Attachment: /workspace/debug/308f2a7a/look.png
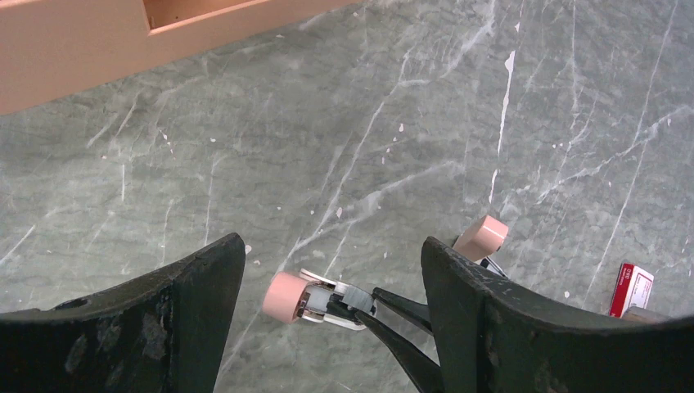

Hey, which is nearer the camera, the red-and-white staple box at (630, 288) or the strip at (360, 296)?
the strip
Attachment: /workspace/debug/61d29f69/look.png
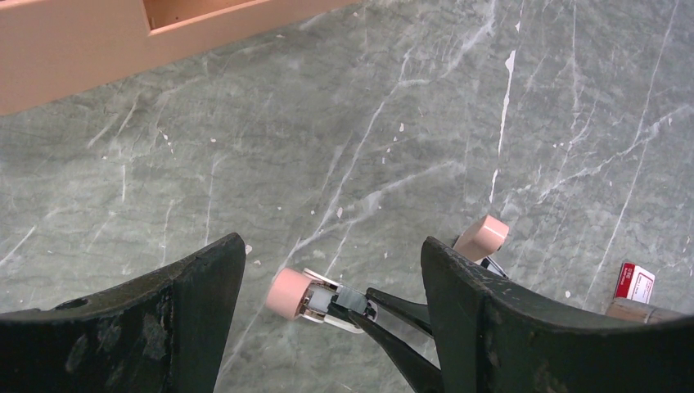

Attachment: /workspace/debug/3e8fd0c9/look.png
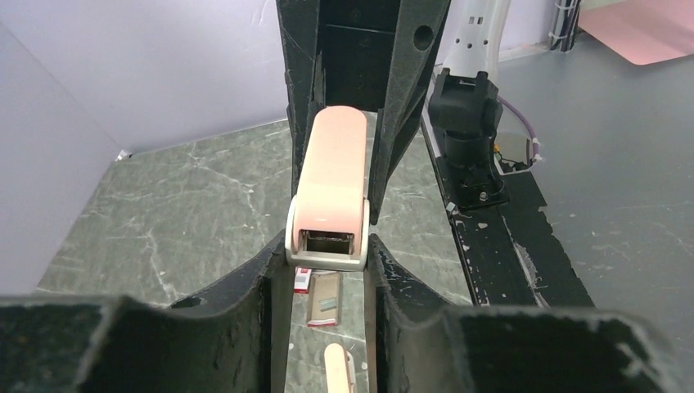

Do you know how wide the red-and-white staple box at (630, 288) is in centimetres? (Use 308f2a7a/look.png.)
3.7cm
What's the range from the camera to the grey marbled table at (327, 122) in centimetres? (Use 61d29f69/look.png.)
24.9cm
